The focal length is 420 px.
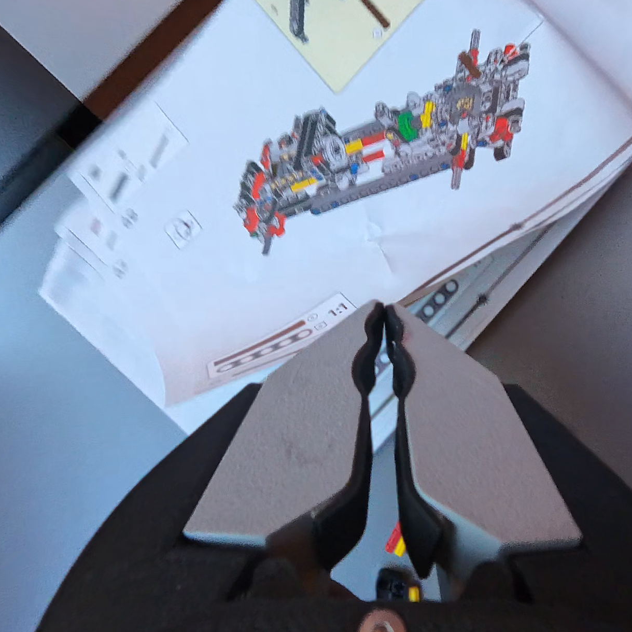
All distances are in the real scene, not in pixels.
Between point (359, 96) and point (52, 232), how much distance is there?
181mm

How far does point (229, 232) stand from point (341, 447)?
175 millimetres

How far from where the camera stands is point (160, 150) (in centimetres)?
25.5

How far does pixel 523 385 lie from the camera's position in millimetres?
195

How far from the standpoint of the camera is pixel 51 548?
235 mm

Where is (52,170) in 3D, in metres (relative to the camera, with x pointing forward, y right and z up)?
(0.270, -0.142, 0.079)

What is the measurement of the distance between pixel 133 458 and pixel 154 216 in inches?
5.05

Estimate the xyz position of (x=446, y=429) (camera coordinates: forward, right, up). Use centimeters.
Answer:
(7.9, 2.7, -2.3)

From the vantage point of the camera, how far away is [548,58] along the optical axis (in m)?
0.188

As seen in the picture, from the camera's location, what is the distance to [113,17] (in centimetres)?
27.4

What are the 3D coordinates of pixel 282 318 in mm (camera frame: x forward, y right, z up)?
(221, -14, -3)

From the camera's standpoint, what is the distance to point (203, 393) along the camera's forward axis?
9.01 inches

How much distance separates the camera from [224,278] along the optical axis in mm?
232

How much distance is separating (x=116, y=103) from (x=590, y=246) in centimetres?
27.2

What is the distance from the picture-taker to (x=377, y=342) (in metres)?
0.125

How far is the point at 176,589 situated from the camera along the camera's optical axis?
60 millimetres
